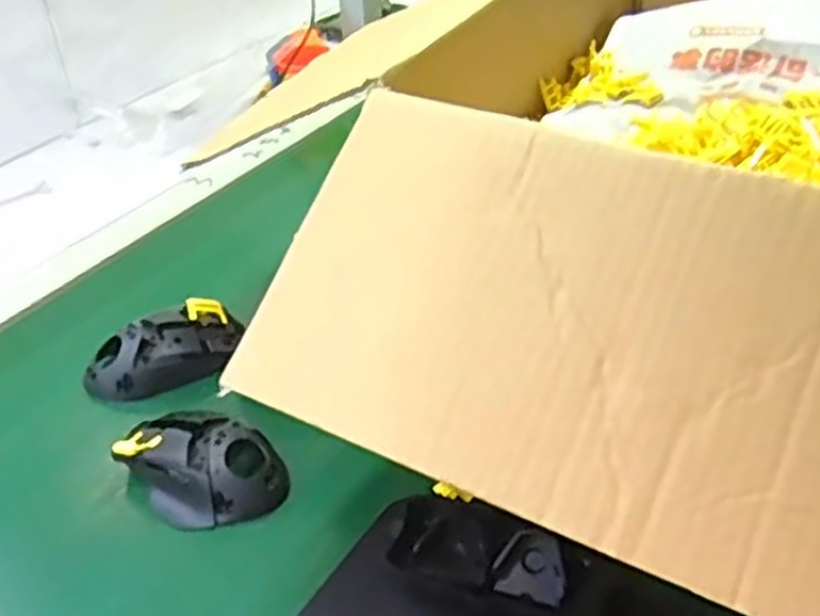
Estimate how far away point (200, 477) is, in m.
0.494
